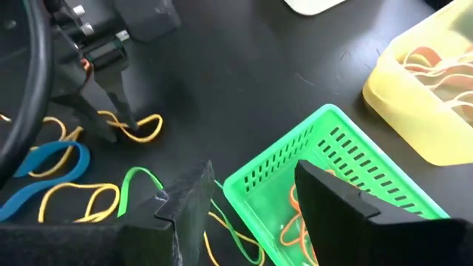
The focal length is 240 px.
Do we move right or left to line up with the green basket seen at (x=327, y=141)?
Should be right.
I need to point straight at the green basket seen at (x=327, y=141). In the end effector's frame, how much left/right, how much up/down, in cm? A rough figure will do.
It's 7 cm to the right and 3 cm down in the gripper's frame.
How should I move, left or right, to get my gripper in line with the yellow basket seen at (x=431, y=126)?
Right for the yellow basket seen at (x=431, y=126).
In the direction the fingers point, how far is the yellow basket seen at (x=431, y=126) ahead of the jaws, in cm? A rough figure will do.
Looks like 10 cm.
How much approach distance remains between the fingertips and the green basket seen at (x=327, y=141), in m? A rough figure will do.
Close to 0.10 m.
